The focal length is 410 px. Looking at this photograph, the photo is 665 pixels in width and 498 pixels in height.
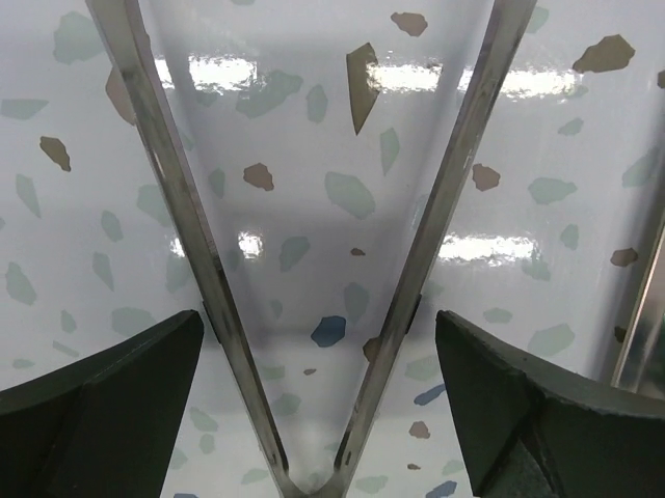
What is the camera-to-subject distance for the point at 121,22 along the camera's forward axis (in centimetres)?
12.2

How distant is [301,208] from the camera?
0.470ft

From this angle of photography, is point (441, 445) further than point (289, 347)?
Yes

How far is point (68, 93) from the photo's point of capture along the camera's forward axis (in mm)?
128

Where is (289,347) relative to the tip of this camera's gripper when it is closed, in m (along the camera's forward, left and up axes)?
(0.014, 0.012, -0.014)

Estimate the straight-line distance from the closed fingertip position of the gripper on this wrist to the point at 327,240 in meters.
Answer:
0.03

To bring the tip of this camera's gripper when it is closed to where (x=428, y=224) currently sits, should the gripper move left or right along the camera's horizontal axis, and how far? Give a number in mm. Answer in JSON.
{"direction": "right", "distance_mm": 41}

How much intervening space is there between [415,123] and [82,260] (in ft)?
0.42

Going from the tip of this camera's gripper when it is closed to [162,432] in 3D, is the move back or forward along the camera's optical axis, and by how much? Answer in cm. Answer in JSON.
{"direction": "back", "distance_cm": 3.3}

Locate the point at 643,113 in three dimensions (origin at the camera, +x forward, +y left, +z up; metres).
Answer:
(0.136, -0.103, 0.047)

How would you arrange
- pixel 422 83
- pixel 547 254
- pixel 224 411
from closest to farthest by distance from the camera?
pixel 422 83 → pixel 547 254 → pixel 224 411

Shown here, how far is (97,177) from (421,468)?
0.18m

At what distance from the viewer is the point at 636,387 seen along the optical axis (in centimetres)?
16.6

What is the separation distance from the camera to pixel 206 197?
0.463 feet

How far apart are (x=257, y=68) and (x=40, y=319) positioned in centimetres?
12.6

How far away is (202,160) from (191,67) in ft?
0.10

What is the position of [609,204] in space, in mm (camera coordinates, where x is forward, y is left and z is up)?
(146, -99, 17)

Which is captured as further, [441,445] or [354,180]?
[441,445]

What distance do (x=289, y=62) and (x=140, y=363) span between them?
98 millimetres

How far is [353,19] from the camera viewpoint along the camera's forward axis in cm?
12.4

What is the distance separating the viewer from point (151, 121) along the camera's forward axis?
0.13 metres

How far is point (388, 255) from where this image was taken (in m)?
0.15

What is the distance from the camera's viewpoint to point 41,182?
0.451 ft

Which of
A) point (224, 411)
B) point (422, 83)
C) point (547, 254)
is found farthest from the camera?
point (224, 411)

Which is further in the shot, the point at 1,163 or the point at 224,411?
the point at 224,411

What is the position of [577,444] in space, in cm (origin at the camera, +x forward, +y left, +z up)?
(6.4, -3.8, -3.1)

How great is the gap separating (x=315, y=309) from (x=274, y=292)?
1.7cm
